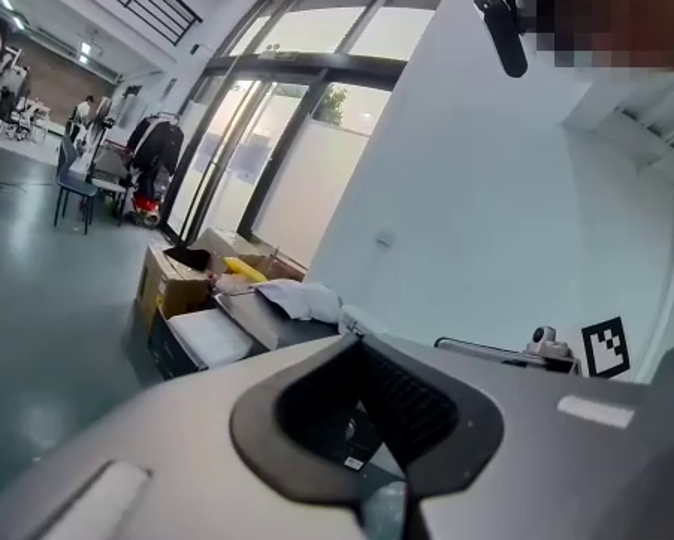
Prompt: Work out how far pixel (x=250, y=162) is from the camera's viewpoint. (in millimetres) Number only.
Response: 2060

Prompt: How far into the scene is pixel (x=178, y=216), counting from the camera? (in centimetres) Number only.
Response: 255.9

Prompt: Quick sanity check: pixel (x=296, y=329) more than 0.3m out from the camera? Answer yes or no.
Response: Yes.

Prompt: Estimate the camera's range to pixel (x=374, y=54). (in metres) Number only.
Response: 1.537

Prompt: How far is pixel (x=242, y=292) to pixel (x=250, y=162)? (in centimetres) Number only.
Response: 183.6

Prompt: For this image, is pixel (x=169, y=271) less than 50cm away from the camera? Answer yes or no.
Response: No.

